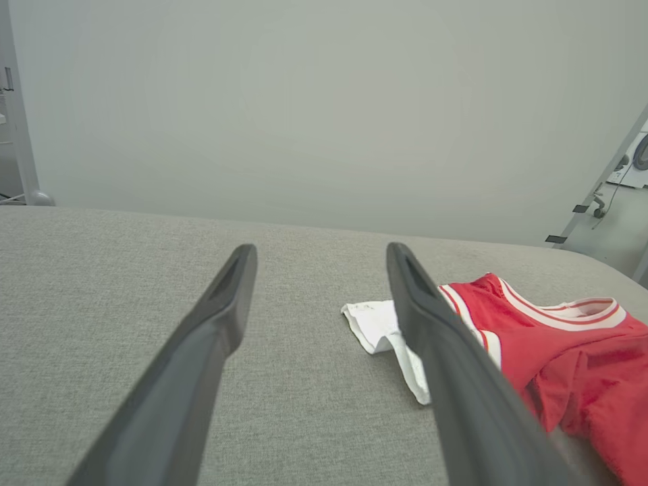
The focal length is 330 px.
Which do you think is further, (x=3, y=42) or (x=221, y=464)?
(x=3, y=42)

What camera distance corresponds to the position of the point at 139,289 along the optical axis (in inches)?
10.74

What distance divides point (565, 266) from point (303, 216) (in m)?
0.47

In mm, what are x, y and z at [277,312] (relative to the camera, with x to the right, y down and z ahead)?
(-41, 60, 289)

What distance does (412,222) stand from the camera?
29.56 inches

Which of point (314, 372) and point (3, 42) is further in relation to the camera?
point (3, 42)

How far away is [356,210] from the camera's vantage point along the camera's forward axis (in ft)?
2.31

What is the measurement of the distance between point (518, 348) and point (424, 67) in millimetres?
490

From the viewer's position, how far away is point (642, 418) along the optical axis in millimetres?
245

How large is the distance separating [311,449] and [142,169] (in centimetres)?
55.8

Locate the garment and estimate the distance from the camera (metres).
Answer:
(605, 365), 0.283 metres

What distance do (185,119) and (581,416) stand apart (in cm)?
62.0

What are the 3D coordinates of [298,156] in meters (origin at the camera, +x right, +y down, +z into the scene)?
(-0.049, -0.163, 0.615)

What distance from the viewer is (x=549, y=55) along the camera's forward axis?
59.5cm

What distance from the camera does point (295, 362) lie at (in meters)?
0.25

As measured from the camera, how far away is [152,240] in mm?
337

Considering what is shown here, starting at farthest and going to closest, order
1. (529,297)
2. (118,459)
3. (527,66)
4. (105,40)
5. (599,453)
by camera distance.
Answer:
(527,66) > (105,40) > (529,297) > (599,453) > (118,459)

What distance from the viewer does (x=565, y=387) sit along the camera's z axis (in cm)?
24.5
